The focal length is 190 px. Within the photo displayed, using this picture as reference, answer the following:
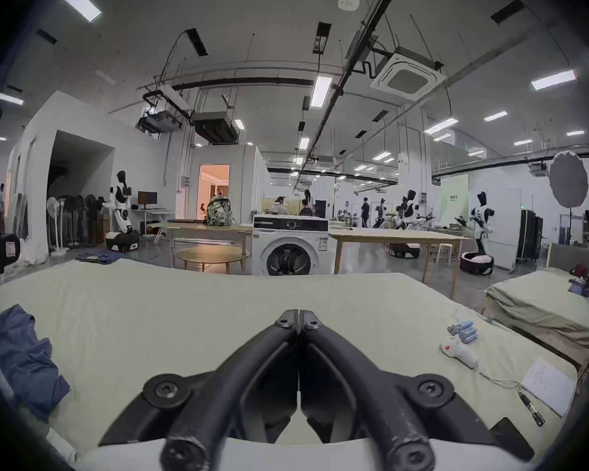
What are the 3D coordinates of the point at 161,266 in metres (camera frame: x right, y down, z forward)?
(-2.020, 0.480, 2.429)

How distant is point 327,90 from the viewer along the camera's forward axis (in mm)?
3119

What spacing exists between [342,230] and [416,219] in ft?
10.01

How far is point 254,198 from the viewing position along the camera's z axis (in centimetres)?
667.6

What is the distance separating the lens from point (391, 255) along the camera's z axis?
4274 mm

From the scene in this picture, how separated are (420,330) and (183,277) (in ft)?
3.26

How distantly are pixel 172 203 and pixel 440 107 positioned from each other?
9.83m

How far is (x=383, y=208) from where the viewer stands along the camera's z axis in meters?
6.35

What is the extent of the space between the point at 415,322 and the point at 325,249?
3.286 feet

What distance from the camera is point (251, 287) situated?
0.80m

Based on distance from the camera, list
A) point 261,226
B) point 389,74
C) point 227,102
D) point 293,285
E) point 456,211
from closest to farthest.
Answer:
1. point 293,285
2. point 261,226
3. point 389,74
4. point 456,211
5. point 227,102

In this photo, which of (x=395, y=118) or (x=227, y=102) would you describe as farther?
(x=227, y=102)

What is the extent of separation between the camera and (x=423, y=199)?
5610 millimetres

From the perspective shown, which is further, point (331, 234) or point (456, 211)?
point (456, 211)

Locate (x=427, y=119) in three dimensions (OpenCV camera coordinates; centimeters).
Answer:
(524.8, -455.0, 536.9)

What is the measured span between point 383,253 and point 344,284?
4.26 metres

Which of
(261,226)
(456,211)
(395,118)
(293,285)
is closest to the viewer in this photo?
(293,285)

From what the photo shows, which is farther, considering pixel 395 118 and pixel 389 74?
pixel 395 118

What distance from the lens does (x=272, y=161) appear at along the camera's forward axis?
8563mm

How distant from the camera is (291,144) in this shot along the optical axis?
8.40m

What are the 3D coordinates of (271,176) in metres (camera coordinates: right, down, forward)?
(-1.044, -2.715, 8.479)

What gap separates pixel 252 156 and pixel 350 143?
212.13 inches

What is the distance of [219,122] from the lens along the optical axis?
450.2 centimetres
